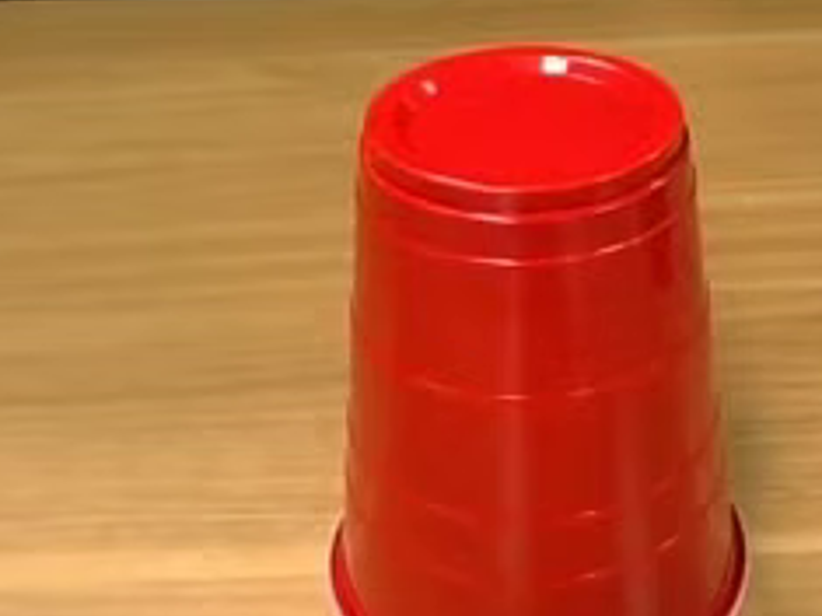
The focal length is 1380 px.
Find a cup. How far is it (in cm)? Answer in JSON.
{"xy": [533, 558], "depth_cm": 26.5}
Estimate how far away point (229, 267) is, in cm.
42.5
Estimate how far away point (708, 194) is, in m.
0.46
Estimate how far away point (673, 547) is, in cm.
27.8
